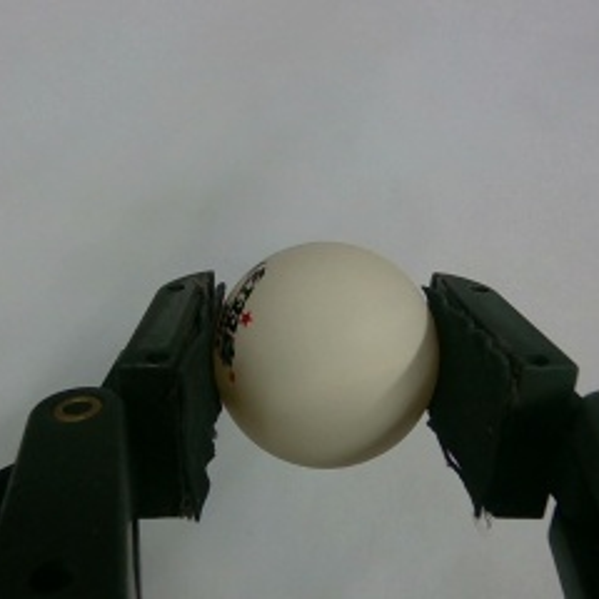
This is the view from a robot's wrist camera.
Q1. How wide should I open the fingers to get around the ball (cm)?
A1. 3.5

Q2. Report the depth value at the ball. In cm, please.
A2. 7.8

